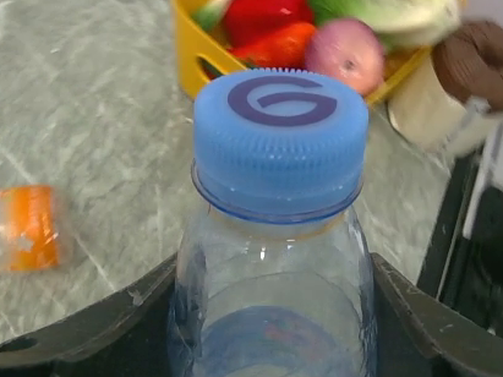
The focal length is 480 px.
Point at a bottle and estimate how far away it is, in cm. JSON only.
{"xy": [273, 317], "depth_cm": 10.3}
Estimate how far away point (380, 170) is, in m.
0.532
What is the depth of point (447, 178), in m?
0.556
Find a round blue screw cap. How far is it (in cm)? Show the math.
Location: (278, 135)
Endpoints: (195, 141), (364, 150)
Apparent span = √((364 - 195)² + (150 - 141)²) = 169 px
Physical span ≈ 3.0 cm
Depth = focal length · physical span / apparent span = 480 · 3.0 / 169 = 8.5 cm
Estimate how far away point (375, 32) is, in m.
0.466
